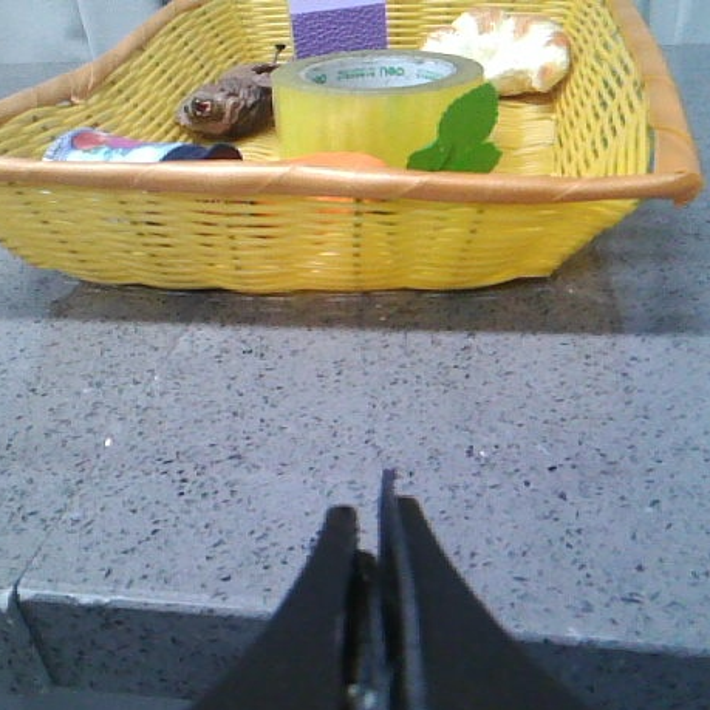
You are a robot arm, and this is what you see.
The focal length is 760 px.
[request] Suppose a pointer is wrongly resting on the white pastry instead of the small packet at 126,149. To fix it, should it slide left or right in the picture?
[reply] left
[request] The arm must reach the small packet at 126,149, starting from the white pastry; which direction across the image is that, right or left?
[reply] left
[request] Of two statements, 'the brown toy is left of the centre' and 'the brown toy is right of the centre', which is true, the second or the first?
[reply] the first
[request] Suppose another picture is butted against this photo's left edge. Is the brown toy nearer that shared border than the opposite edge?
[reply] yes
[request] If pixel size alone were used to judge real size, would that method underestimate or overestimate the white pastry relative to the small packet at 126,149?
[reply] underestimate
